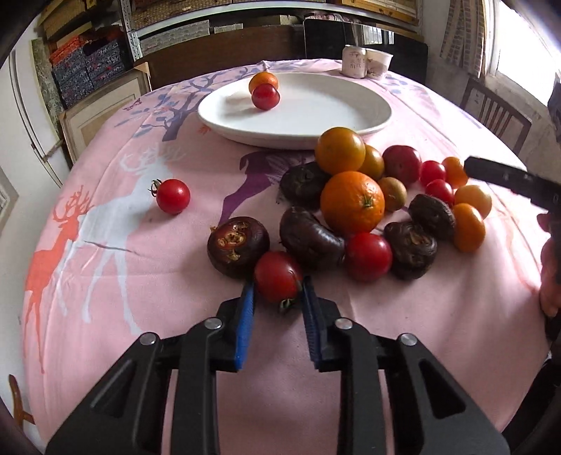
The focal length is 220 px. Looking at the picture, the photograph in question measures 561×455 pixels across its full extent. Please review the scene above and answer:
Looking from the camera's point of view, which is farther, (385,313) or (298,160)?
(298,160)

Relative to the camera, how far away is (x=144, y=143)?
25.8 cm

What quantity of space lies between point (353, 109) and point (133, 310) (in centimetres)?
35.2

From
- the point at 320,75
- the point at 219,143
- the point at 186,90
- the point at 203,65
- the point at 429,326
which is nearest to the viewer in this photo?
the point at 429,326

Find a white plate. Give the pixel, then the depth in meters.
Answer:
[351, 116], 0.255 meters

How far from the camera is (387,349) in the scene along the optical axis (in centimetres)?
6.6

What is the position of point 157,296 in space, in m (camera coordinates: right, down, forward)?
(-0.083, 0.046, 0.128)

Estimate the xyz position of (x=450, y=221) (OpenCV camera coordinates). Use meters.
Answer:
(0.124, -0.007, 0.118)

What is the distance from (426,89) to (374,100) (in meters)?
0.35

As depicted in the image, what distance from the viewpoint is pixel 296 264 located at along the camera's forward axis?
0.382 ft

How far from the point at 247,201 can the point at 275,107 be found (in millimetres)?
186

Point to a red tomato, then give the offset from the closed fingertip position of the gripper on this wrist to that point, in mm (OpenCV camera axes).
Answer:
[278, 275], offset (1, -12, -22)

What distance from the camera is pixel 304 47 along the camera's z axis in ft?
2.88

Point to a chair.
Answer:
(494, 112)

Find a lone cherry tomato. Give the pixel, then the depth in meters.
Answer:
(173, 195), 0.158 meters

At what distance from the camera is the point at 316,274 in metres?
0.13

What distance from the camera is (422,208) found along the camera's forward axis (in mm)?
128

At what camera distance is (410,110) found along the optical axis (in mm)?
299

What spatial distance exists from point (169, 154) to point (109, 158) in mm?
128

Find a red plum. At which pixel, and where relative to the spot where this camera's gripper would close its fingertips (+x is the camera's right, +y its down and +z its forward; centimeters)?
[265,97], offset (-1.5, -21.2, 11.7)

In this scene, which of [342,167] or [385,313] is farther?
[342,167]

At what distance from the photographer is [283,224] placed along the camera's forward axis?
122mm
